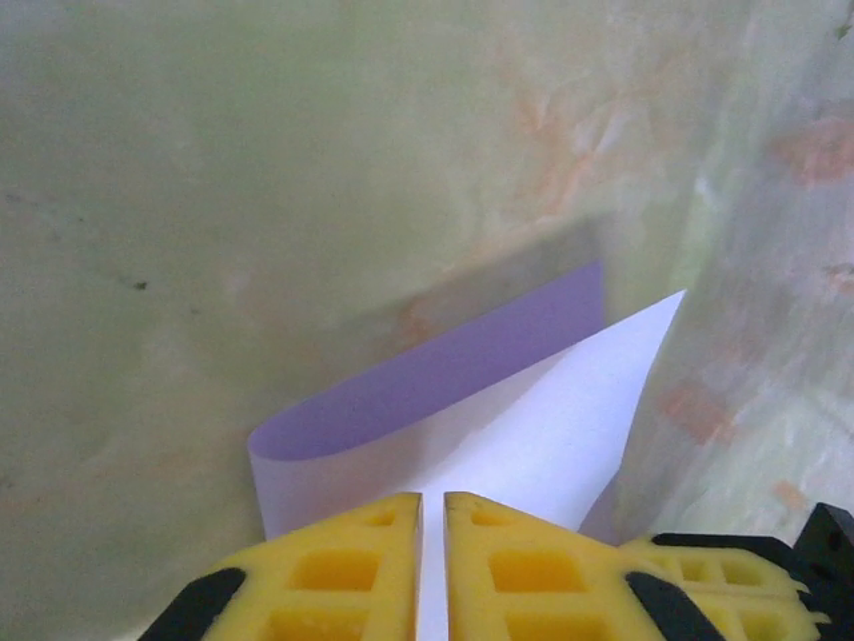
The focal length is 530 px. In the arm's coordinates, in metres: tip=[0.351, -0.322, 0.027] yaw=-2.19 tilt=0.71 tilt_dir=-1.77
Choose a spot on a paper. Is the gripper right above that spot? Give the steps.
Paper: at (535, 444)
Where the gripper would land: (392, 455)
Offset right in the image ≈ 0.045 m
Offset up in the image ≈ -0.011 m, ignoring height (the point only appears above the landing spot because of the viewpoint)
Image right, in the arm's axes = (cos(yaw), sin(yaw)) = (cos(-2.19), sin(-2.19)) = (-0.580, -0.814)
Image up, in the arm's axes = (-sin(yaw), cos(yaw)) = (0.814, -0.580)
Move = offset right × image right + offset up × image up = 0.045 × (-0.580, -0.814) + (-0.011) × (0.814, -0.580) = (-0.035, -0.030) m
Goal = tip + move = (0.351, -0.322) + (-0.035, -0.030) = (0.316, -0.352) m
Length of the move = √((-0.035)² + (-0.030)²) = 0.046 m
Lined up (within 0.02 m)? 0.046 ≥ 0.02, so no
